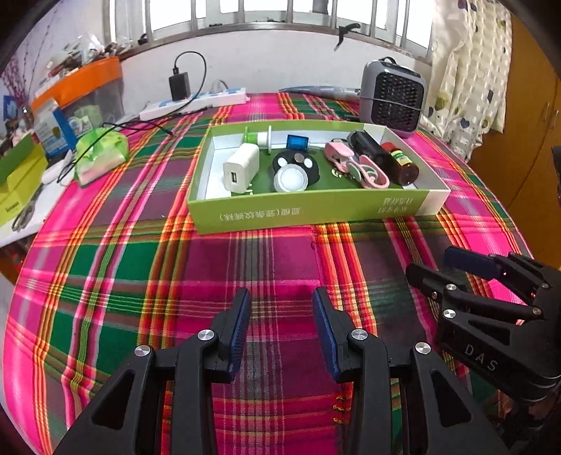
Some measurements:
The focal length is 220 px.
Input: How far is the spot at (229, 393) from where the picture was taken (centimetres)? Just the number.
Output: 9.5
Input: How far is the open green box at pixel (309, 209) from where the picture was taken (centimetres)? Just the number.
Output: 15.7
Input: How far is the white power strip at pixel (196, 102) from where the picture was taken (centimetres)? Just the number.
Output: 37.0
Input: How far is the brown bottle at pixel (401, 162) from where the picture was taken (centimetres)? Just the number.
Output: 19.6
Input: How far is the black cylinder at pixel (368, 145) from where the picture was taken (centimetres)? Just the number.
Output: 21.9
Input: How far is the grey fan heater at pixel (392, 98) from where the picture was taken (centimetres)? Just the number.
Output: 25.5
